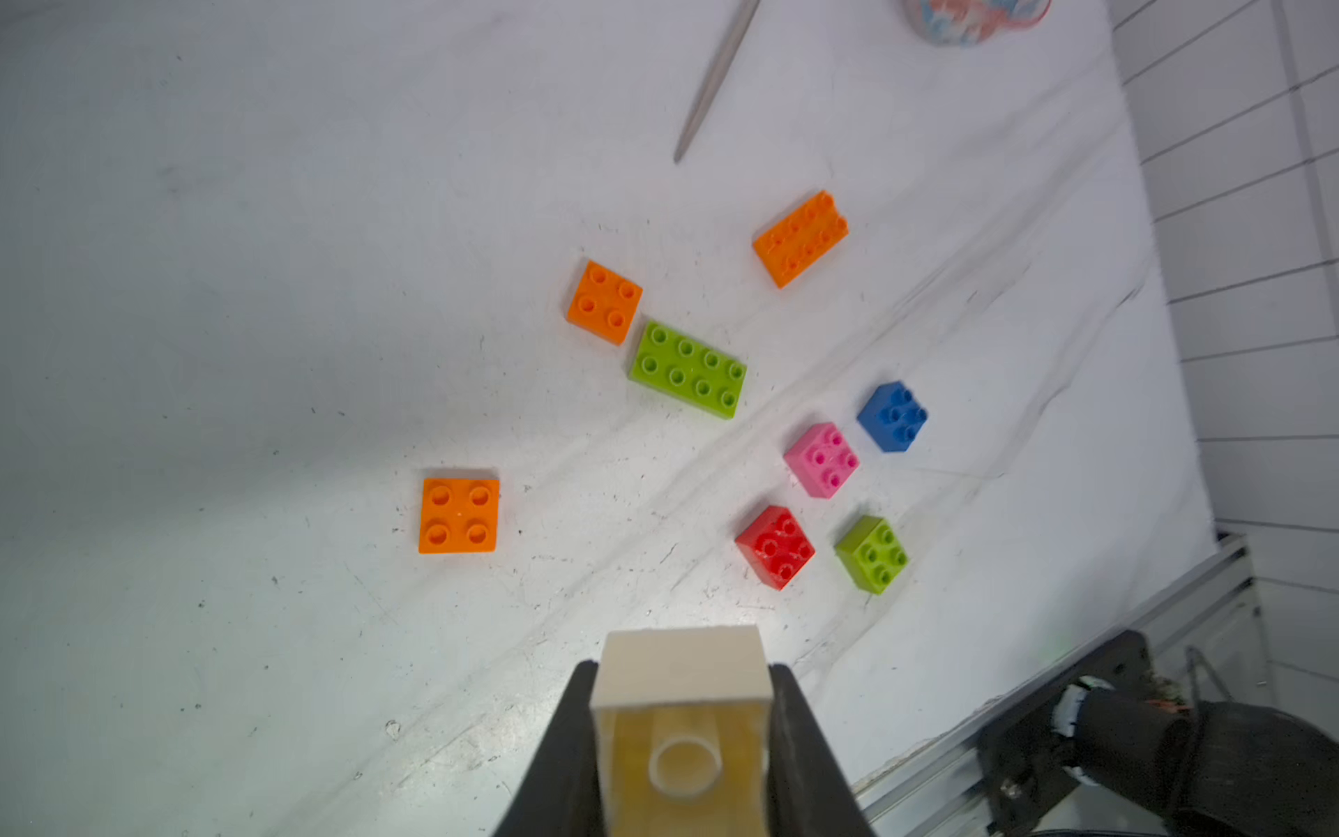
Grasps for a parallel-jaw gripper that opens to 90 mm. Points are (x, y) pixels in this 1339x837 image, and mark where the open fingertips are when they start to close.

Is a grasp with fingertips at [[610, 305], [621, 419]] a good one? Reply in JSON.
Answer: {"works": false, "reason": "slips"}

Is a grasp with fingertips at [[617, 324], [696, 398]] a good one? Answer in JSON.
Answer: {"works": false, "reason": "finger_hits_object"}

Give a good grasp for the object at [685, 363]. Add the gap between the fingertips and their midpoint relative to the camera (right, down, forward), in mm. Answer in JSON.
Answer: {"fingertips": [[672, 420], [700, 326]], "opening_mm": 54, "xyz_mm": [-3, -25, 263]}

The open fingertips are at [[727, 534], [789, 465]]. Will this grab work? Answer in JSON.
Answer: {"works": false, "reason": "finger_hits_object"}

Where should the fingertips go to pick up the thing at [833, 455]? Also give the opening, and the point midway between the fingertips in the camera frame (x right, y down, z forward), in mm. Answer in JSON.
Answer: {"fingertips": [[787, 490], [843, 430]], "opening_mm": 54, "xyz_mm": [76, 22, 288]}

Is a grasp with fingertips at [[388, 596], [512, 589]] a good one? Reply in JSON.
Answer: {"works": false, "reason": "misses"}

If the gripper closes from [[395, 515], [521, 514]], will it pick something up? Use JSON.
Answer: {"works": true}

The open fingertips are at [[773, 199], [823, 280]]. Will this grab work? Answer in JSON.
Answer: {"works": true}

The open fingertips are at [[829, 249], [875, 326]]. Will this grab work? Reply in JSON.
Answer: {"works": false, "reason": "finger_hits_object"}

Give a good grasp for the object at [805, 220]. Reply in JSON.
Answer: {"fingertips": [[778, 200], [823, 276]]}

